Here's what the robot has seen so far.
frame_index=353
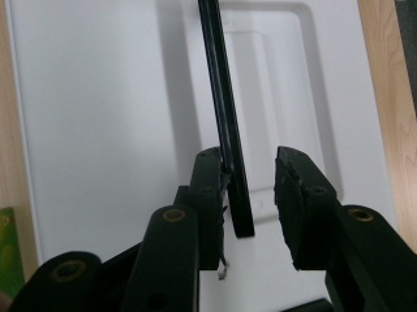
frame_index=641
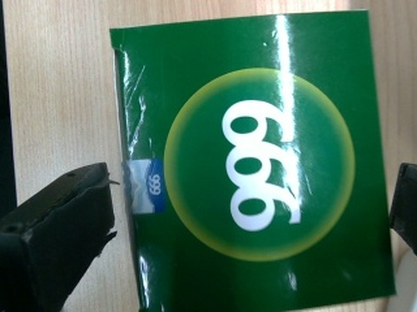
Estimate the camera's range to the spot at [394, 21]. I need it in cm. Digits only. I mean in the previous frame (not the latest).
34.1
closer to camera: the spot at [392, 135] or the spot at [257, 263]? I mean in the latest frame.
spot at [257, 263]
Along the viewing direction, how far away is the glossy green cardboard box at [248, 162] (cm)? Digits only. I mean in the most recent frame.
7.8
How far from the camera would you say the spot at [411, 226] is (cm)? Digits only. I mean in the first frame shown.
32.1
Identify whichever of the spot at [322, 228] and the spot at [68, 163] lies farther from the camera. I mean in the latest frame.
spot at [68, 163]
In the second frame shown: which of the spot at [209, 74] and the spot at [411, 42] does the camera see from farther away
spot at [411, 42]
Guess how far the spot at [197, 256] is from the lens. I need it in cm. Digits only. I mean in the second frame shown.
7.9
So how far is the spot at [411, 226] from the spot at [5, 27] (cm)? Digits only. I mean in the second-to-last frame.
46.4
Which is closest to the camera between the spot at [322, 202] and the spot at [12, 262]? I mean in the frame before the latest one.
spot at [322, 202]
